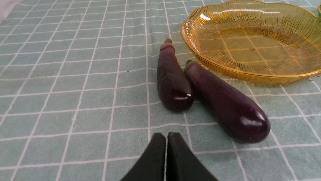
Let's figure out how wide the eggplants near x=173, y=80 is. 0.036 m.
How far from the camera would you say the eggplants near x=173, y=80 is? 0.270 m.
